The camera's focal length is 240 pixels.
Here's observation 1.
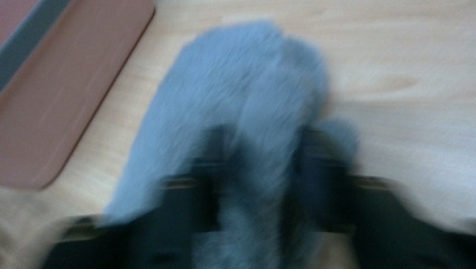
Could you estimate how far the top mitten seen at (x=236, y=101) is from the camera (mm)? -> 124
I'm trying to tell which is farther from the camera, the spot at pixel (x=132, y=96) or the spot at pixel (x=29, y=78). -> spot at pixel (x=132, y=96)
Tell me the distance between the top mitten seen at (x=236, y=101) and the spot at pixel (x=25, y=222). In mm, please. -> 229
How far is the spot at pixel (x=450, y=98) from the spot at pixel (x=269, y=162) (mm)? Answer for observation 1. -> 114
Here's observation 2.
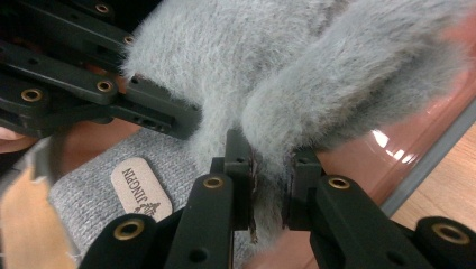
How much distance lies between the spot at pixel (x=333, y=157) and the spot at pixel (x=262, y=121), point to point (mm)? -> 112
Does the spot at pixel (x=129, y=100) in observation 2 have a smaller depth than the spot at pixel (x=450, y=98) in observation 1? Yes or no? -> yes
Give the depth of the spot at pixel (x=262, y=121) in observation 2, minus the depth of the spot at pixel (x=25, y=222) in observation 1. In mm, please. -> -131
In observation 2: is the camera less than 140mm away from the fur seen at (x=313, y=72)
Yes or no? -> yes
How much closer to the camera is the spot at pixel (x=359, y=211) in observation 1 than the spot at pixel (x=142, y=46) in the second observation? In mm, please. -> 51
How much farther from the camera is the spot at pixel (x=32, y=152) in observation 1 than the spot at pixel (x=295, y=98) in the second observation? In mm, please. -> 122
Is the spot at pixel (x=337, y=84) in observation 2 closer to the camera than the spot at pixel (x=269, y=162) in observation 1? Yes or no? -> yes
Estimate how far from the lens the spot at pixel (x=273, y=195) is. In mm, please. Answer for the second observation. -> 90
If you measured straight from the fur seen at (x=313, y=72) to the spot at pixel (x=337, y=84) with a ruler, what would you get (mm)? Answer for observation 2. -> 8
